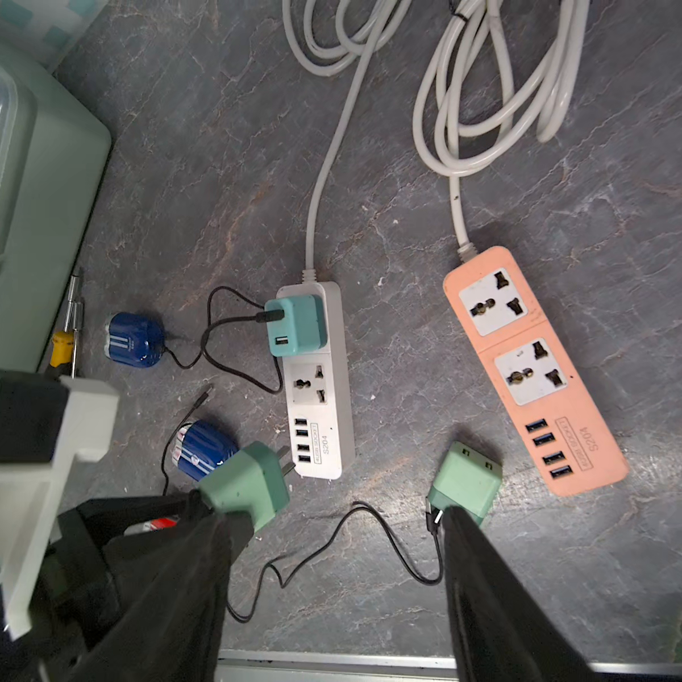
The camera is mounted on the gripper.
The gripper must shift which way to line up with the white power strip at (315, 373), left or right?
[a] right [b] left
[b]
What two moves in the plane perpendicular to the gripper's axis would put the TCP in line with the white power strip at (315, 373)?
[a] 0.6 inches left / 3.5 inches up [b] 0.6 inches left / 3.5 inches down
[b]
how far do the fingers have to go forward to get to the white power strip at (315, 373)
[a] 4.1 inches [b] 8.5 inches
[b]
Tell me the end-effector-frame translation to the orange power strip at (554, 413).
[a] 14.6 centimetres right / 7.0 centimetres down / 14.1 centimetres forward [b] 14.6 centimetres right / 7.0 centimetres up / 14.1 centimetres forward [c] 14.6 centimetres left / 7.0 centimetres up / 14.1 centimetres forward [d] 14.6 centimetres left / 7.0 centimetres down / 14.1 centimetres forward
[a]
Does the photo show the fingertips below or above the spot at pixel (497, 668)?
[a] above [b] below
[a]
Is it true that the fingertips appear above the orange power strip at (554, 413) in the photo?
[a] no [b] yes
[a]
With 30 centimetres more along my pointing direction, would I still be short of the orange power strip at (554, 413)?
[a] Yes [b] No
[b]
